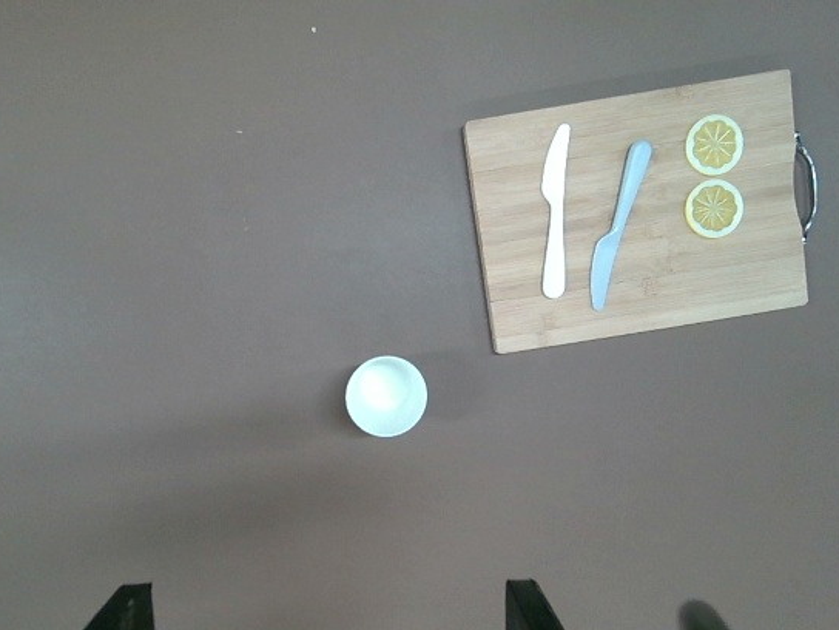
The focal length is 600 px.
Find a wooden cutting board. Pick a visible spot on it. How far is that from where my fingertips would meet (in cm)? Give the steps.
Where the fingertips would meet: pixel (329, 590), depth ≈ 16.4 cm
Wooden cutting board: pixel (676, 277), depth ≈ 61.4 cm
Forward = object depth - fingertip depth = 61.4 - 16.4 = 45.0 cm
Right of the fingertips ≈ 32.9 cm
Down from the fingertips ≈ -15.9 cm
Distance = √(forward² + right² + down²) = √(45.0² + 32.9² + (-15.9)²) = 58.0 cm
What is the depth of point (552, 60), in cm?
60.5
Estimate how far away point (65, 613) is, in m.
0.669
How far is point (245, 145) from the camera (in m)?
0.616
